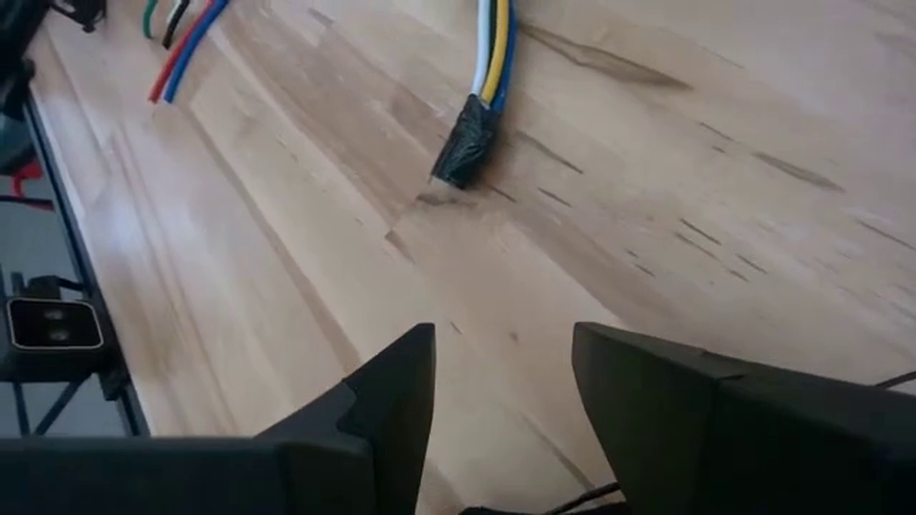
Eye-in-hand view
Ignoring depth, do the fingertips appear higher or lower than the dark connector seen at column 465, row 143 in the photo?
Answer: Lower
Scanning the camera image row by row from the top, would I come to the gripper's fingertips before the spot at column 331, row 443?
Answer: Yes
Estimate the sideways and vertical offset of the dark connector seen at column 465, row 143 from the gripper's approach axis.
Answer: Left: 0.8 cm / up: 3.4 cm
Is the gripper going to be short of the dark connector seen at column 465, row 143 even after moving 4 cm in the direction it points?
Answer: Yes
